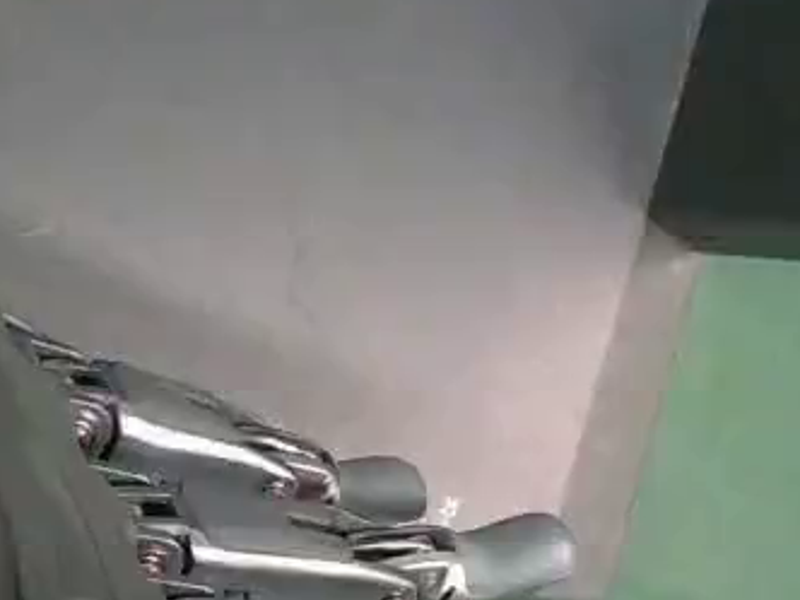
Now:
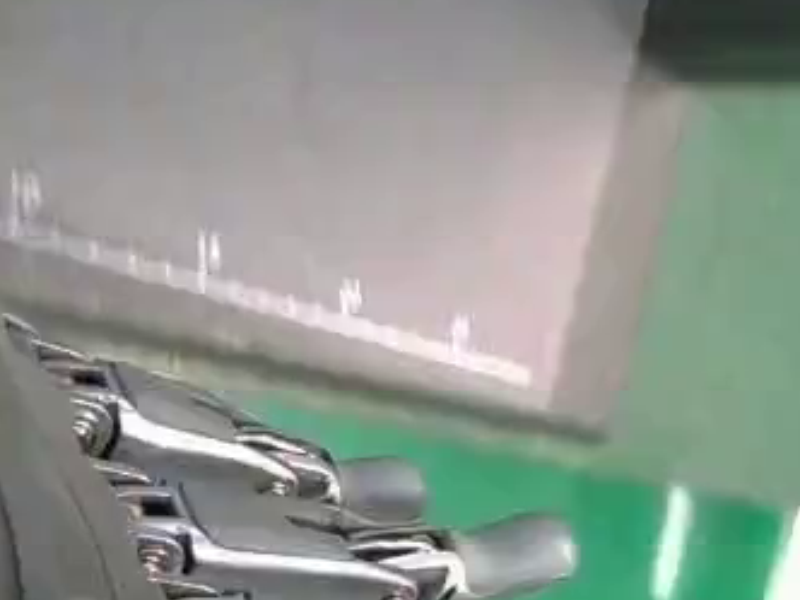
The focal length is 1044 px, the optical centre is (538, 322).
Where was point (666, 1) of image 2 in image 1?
[673, 169]
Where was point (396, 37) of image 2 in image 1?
[396, 212]
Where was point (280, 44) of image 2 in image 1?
[274, 223]
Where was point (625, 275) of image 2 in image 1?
[625, 445]
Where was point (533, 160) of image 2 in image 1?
[534, 331]
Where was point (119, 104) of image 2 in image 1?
[97, 291]
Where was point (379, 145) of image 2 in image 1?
[372, 323]
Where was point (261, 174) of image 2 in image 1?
[245, 357]
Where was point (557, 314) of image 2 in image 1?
[552, 488]
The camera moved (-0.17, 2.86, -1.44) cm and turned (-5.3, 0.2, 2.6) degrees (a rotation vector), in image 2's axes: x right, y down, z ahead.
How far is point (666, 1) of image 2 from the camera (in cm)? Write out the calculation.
In image 1: (673, 169)
Lens distortion: small
Without the rotation = (673, 169) rotated by (5.3, -0.2, -2.6) degrees = (662, 63)
Shift in y = 63 - 1 = 62 px
Pixels from centre = 63 - 322 = -259 px
Depth = (focal length * move down - pixels from centre * move ahead) / shift = (1044 * 2.86 - (-259) * (-1.44)) / 62 = (2985.84 - 372.96) / 62 = 2612.88 / 62 = 42.1 cm
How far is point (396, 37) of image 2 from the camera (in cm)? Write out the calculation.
In image 1: (396, 212)
Lens distortion: small
Without the rotation = (396, 212) rotated by (5.3, -0.2, -2.6) degrees = (383, 120)
Shift in y = 120 - 37 = 83 px
Pixels from centre = 120 - 322 = -202 px
Depth = (focal length * move down - pixels from centre * move ahead) / shift = (1044 * 2.86 - (-202) * (-1.44)) / 83 = (2985.84 - 290.88) / 83 = 2694.96 / 83 = 32.5 cm
